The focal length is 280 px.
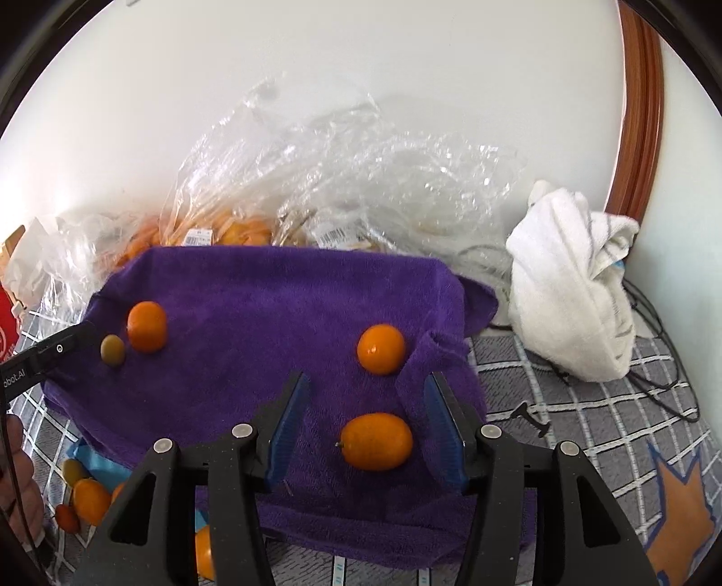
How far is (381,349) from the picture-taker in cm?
16.8

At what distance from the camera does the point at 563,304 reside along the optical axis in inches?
6.50

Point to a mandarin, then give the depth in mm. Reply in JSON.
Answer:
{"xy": [147, 326], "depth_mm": 166}

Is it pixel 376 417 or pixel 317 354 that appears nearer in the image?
pixel 376 417

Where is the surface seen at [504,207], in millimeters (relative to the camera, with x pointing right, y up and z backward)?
(182, 132, -318)

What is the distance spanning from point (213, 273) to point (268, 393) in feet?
0.492

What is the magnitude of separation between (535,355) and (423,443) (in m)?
0.123

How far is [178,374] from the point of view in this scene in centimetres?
17.0

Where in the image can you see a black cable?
(679,413)

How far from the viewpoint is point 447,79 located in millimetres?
250

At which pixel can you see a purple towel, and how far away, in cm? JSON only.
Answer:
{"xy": [271, 293], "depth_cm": 24.1}

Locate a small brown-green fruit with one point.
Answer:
[112,348]

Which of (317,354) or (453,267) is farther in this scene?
(453,267)

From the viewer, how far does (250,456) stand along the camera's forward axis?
0.218 ft

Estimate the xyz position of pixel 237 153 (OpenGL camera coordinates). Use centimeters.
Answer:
(-15.7, 18.7, -27.4)

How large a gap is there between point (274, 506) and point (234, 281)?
8.30 inches

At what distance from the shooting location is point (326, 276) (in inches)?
9.45

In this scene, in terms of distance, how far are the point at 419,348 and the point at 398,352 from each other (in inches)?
0.71

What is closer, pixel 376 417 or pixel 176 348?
pixel 376 417

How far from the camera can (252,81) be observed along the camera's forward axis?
248mm

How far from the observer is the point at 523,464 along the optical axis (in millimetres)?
58
